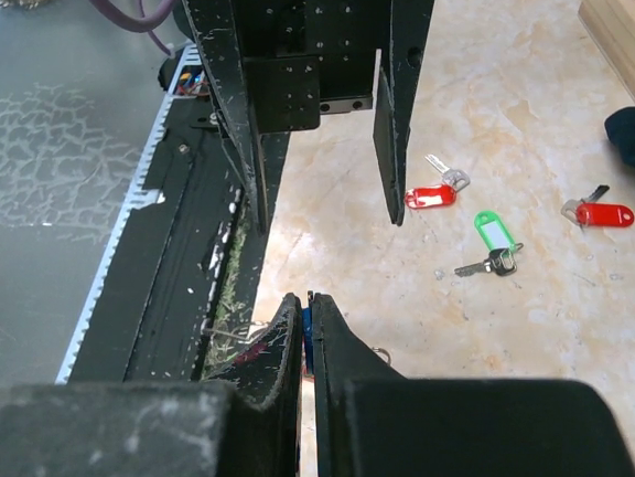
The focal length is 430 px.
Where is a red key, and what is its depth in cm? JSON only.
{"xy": [602, 214], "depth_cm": 38.2}
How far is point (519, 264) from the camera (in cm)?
37.9
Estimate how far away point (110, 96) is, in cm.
54.1
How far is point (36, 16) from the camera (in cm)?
63.8
